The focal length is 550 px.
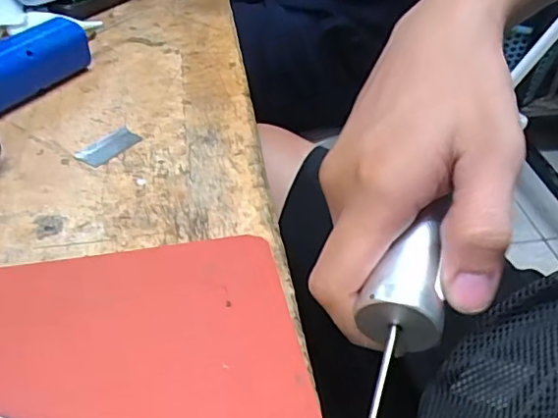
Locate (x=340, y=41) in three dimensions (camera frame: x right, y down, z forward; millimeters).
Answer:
(84, -229, 751)

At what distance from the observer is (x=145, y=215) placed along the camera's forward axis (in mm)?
289

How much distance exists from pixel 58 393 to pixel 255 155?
0.578 ft

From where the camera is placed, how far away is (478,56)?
230 millimetres

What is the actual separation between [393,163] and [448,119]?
0.090 ft

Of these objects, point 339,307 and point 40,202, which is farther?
point 40,202

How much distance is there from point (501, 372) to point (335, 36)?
0.552m

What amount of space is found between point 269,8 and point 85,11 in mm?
394

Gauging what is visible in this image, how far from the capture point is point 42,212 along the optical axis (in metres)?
0.288

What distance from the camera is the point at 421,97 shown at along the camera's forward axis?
22.1 centimetres

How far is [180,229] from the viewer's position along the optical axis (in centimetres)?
28.3

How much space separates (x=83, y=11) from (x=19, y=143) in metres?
0.180

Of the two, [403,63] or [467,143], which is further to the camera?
[403,63]

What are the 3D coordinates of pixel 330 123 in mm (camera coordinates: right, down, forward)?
(83, -139, 888)

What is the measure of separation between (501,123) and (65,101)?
28.3 centimetres

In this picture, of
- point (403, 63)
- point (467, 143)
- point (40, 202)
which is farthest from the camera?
point (40, 202)

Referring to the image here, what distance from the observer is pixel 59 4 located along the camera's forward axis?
1.489 feet

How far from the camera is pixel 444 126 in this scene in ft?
0.698

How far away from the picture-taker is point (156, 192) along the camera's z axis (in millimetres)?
303

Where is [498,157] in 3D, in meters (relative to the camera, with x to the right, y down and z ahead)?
(0.083, -0.020, 0.209)

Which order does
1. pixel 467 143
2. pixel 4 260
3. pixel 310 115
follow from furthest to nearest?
pixel 310 115
pixel 4 260
pixel 467 143

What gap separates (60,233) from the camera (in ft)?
0.910

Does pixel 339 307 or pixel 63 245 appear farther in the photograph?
pixel 63 245
